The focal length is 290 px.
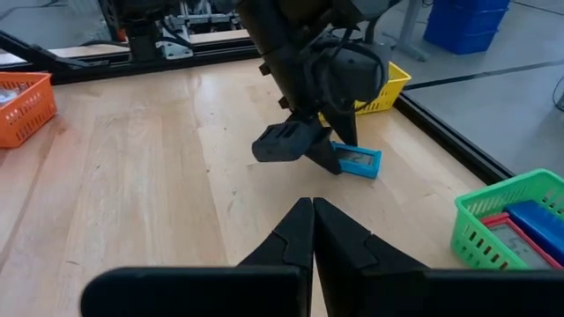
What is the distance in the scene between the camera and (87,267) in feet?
0.826

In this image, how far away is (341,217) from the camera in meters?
0.087

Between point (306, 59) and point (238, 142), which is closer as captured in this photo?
point (306, 59)

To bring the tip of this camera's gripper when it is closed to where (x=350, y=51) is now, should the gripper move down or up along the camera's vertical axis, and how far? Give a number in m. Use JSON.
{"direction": "up", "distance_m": 0.118}

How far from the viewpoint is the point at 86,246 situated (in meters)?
0.266

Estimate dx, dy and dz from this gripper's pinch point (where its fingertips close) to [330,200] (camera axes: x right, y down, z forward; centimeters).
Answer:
(3.9, 2.6, 20.2)

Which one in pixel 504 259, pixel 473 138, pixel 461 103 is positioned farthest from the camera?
pixel 461 103

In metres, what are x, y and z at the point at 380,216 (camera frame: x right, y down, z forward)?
(0.099, 0.059, 0.296)

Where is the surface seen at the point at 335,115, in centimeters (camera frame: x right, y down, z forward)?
(6.0, -5.1, 33.6)

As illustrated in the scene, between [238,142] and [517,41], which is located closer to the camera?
[238,142]

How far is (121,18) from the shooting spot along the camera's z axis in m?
0.467

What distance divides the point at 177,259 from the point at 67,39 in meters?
2.948

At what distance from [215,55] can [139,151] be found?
28.0 cm

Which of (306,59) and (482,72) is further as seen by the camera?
(482,72)

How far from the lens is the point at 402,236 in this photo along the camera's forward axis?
10.97 inches

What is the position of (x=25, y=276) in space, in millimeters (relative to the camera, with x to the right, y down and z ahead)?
(-222, 101, 245)

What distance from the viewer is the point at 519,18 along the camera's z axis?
3.527m

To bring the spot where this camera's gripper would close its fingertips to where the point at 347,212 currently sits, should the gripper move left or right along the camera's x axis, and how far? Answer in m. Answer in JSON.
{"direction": "right", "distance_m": 0.056}

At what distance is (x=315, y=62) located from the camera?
26.9 centimetres

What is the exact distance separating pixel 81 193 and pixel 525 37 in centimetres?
413.4

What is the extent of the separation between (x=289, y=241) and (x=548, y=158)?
212.7 centimetres

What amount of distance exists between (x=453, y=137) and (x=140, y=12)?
514 mm

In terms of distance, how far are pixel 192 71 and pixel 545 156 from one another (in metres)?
1.973

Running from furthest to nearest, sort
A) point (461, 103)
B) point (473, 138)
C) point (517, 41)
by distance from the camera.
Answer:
point (517, 41) > point (461, 103) > point (473, 138)

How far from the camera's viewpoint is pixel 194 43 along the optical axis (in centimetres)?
59.6

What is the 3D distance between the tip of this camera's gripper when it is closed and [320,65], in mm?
191

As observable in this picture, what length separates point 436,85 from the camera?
2240mm
